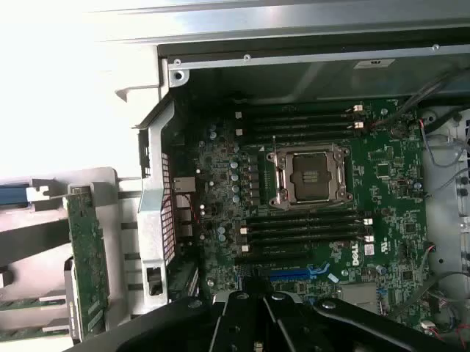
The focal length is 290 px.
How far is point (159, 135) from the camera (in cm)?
22.0
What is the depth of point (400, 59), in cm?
24.4
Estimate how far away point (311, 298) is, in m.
0.353
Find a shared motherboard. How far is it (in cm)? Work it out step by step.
Pixel: (307, 202)
Edge pixels: (179, 218), (424, 205)
Apparent size = sqrt((424 - 179)**2 + (218 - 205)**2) = 245 px
Physical size ~ 30.2 cm
Distance = focal length * physical size / apparent size = 290 * 30.2 / 245 = 35.7 cm
